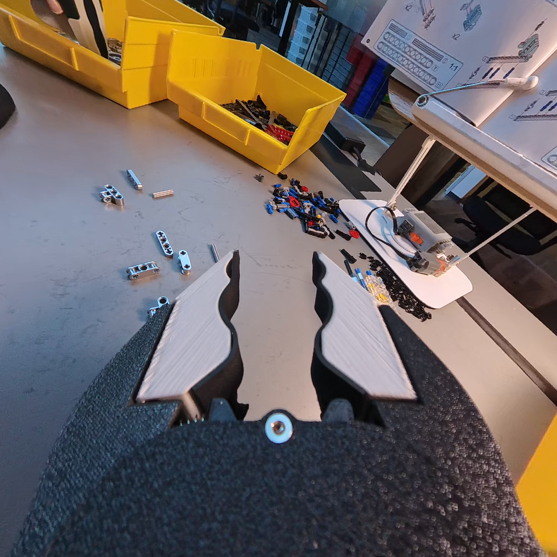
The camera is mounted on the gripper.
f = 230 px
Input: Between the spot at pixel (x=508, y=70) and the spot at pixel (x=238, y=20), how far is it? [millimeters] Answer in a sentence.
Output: A straight line from the spot at pixel (x=238, y=20) to the spot at pixel (x=508, y=70) would be 3486 millimeters long.
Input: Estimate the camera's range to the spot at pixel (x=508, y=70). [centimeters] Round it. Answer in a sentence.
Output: The range from the camera to the spot at pixel (x=508, y=70) is 23 centimeters.
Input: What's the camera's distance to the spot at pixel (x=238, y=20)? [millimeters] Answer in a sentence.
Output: The spot at pixel (x=238, y=20) appears at a camera distance of 2505 millimeters.
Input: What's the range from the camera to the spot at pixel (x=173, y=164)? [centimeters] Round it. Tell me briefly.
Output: The depth of the spot at pixel (x=173, y=164) is 30 centimeters.
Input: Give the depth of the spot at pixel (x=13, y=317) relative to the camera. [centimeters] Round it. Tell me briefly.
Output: The spot at pixel (x=13, y=317) sits 15 centimeters from the camera.
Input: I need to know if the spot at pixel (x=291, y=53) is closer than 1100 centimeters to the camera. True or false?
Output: True
